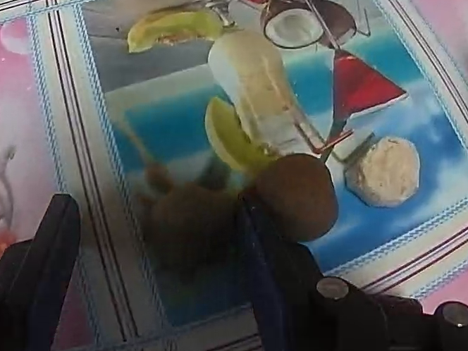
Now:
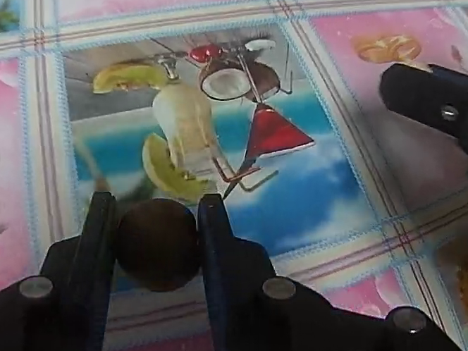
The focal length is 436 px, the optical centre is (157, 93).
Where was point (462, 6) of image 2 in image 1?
out of view
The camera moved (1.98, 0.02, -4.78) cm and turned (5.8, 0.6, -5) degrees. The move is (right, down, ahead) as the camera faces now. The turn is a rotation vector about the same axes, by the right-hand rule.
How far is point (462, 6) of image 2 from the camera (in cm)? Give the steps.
Match in image 1: out of view, so can't triangulate
Estimated depth: about 27.7 cm
